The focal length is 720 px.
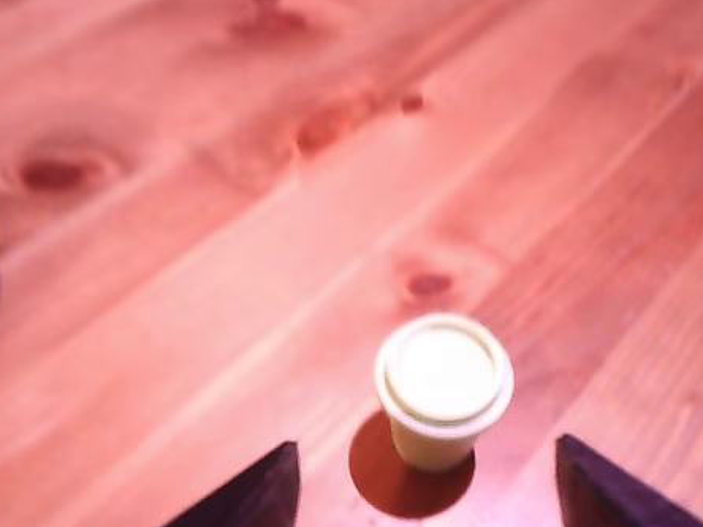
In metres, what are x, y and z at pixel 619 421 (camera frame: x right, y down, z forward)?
(0.084, 0.050, 0.219)

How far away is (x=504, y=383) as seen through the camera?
0.18 metres

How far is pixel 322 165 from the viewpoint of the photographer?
29.3 centimetres

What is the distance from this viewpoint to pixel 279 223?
10.69 inches

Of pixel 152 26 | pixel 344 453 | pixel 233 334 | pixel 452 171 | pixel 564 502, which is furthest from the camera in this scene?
pixel 152 26

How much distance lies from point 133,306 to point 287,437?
7.3 cm

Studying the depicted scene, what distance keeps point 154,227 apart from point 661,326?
0.18 m

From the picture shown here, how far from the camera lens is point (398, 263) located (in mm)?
260

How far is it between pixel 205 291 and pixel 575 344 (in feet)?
0.42

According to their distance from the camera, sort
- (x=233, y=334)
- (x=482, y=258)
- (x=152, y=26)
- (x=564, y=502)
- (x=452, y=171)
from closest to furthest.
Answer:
(x=564, y=502) → (x=233, y=334) → (x=482, y=258) → (x=452, y=171) → (x=152, y=26)

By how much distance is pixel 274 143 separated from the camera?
30.1cm

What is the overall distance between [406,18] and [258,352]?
20.6 cm

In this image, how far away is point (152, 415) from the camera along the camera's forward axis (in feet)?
0.72

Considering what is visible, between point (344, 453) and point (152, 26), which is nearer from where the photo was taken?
point (344, 453)

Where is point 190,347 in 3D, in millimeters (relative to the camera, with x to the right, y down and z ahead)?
(-52, 27, 236)

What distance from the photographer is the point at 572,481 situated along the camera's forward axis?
4.48 inches

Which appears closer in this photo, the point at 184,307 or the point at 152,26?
the point at 184,307

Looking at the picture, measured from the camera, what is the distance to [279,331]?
0.24 m

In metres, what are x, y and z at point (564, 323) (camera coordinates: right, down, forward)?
(0.073, 0.021, 0.243)

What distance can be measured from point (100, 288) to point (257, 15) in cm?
17.6

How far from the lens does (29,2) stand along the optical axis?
14.36 inches

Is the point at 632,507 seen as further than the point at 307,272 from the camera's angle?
No

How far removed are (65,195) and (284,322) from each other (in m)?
0.10
